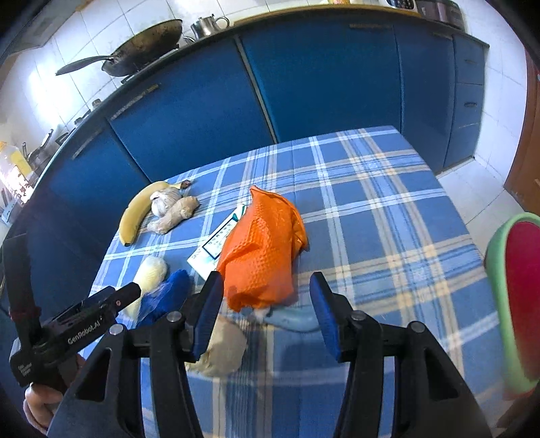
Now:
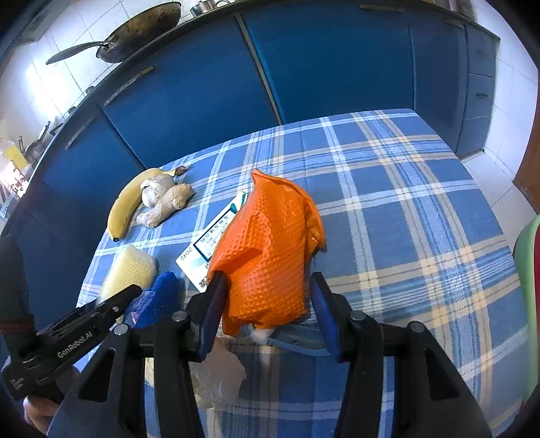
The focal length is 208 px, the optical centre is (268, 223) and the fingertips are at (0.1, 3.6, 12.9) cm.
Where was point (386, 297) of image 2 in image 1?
[357, 285]
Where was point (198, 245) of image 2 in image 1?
[206, 247]
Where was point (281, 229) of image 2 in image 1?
[274, 233]
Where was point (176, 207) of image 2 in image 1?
[184, 216]
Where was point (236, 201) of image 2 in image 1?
[237, 212]
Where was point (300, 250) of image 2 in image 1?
[288, 249]
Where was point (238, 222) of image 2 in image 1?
[239, 228]
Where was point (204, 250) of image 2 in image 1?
[211, 251]
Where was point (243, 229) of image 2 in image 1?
[245, 233]
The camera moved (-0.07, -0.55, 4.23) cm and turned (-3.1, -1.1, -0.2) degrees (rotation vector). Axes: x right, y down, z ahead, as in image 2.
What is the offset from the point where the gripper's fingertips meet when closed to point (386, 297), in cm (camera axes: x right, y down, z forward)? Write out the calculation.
In image 1: (357, 285)
Lens distortion: too large to triangulate
Depth ~ 11.3 cm
Right of the camera ~ 7.7 cm
Down from the camera ~ 4.9 cm
Offset = (right, down, depth) - fingertips = (7.7, 4.9, 11.3) - (0.1, 3.6, 12.9) = (7.6, 1.3, -1.6) cm
Between the fingers? no
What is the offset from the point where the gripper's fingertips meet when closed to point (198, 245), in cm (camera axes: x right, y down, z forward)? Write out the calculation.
In image 1: (206, 247)
Lens distortion: small
Corrected for the turn = (206, 247) rotated by (3.1, 1.1, 0.2) degrees = (211, 235)
Shift in x = 211 - 198 = 13 px
Pixels from centre = 211 - 268 = -57 px
Depth = (focal length * move right - pixels from centre * move ahead) / shift = (208 * (-0.07) - (-57) * 4.23) / 13 = (-14.56 - (-241.11)) / 13 = 226.55 / 13 = 17.4 cm
Right of the camera ~ -6.1 cm
Down from the camera ~ 2.0 cm
Offset = (right, down, depth) - fingertips = (-6.1, 2.0, 17.4) - (0.1, 3.6, 12.9) = (-6.2, -1.6, 4.5) cm
Between the fingers? no
